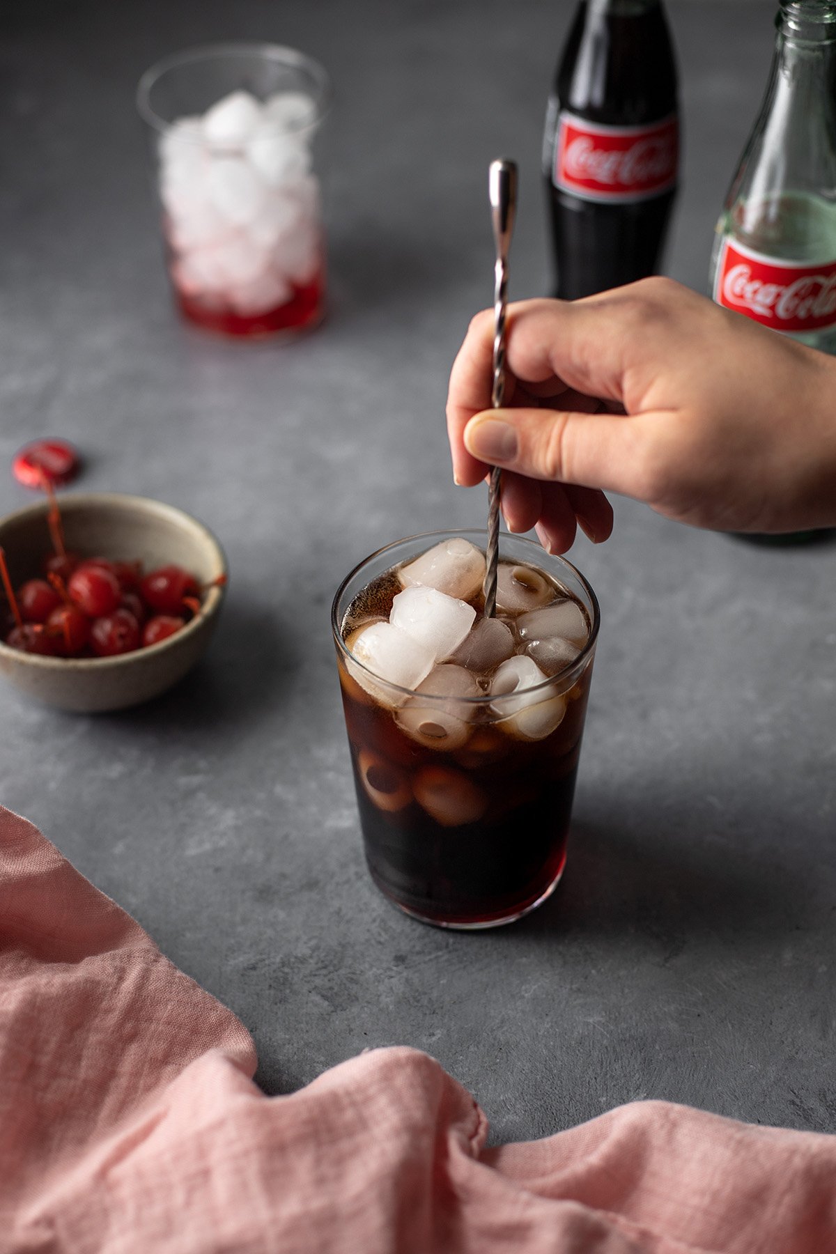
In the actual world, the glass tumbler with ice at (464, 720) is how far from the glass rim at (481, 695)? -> 11 mm
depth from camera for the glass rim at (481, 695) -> 627 mm
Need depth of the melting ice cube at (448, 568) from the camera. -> 662 mm
